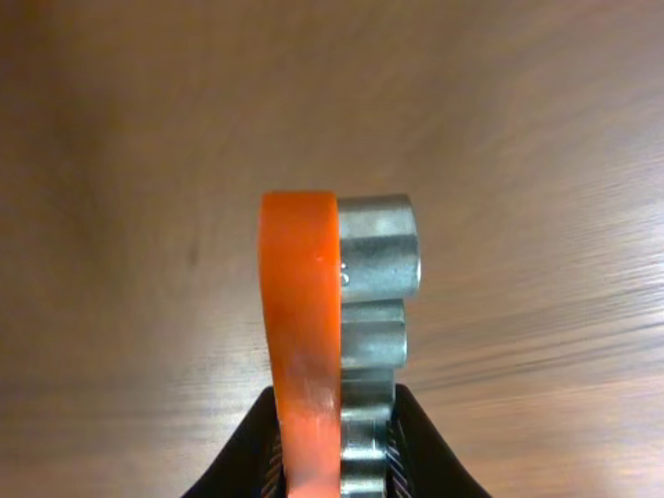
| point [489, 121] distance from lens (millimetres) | 164 |
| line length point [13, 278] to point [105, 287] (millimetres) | 45 |
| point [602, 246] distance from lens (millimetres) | 180 |
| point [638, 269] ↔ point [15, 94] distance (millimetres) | 259 |
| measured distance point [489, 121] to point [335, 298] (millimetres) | 127 |
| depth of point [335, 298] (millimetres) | 64 |
